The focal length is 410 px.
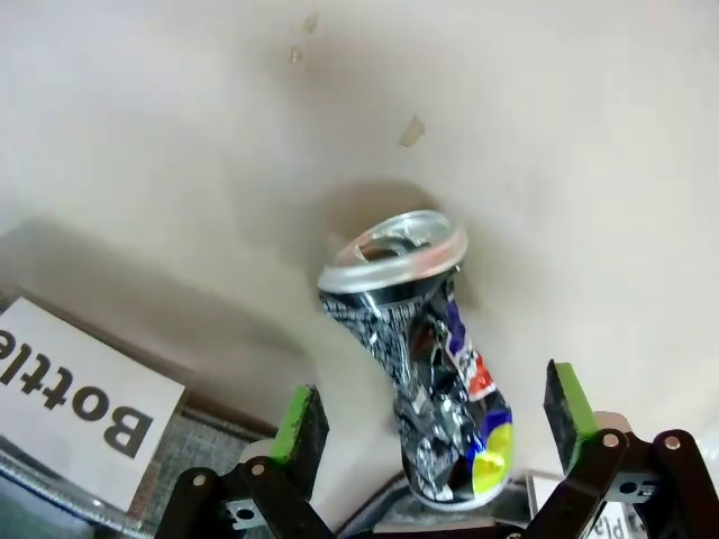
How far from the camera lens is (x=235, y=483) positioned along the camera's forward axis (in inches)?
3.72

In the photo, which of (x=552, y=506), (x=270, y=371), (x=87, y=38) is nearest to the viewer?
(x=552, y=506)

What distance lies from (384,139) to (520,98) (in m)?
0.060

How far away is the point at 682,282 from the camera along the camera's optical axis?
18.7 centimetres

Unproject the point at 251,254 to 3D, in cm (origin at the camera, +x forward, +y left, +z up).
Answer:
(16.8, 4.6, 0.9)

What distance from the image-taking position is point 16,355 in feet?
0.459

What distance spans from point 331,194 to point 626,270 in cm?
15.4

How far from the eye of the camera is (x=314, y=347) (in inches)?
7.38

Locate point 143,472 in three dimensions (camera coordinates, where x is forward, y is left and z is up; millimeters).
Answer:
(139, 90, -82)

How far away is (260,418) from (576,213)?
0.188m

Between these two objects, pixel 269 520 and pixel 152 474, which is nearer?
pixel 269 520

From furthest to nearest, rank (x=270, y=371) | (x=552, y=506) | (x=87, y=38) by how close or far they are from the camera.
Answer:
(x=270, y=371), (x=87, y=38), (x=552, y=506)

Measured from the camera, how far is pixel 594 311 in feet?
0.622

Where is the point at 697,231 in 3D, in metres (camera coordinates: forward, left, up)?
(0.174, -0.192, 0.025)

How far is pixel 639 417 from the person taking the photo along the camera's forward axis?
0.748 ft

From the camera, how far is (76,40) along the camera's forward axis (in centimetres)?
12.5

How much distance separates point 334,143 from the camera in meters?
0.152

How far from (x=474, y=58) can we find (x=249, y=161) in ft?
0.322

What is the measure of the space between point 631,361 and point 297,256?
0.669ft

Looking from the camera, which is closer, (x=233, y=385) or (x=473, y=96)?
(x=473, y=96)

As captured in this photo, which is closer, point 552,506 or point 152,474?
point 552,506

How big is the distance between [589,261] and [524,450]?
12.8 centimetres

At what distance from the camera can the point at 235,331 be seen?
0.598 feet
